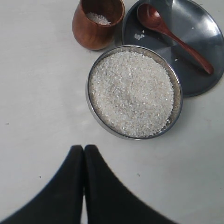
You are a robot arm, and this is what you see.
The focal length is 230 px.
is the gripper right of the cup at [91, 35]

no

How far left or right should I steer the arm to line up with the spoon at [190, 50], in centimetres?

It comes to 19.4 centimetres right.

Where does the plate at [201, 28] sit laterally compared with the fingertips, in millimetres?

Close to 227 millimetres right.

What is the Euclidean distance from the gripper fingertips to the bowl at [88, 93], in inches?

The gap is 7.5 inches.

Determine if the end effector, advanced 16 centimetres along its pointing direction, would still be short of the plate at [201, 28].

yes

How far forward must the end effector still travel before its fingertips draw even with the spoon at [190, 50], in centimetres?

About 32.1 centimetres along the axis.

